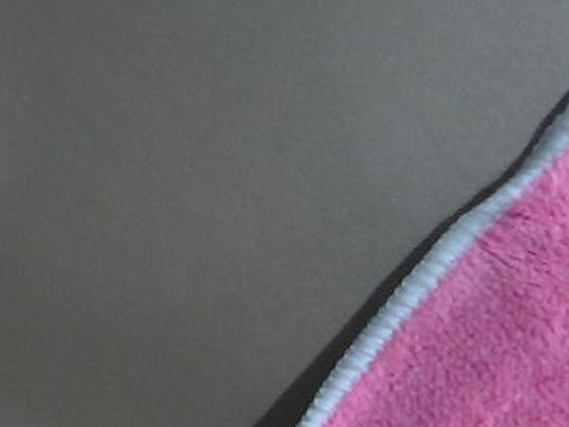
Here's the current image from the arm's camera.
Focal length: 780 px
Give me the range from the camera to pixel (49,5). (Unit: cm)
17.3 centimeters
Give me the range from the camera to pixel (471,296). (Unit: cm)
18.2 centimeters
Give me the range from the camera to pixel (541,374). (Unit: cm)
18.4 centimeters
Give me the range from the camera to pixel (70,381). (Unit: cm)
17.3 centimeters
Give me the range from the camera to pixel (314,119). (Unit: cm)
17.9 centimeters
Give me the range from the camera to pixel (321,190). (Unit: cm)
17.9 centimeters
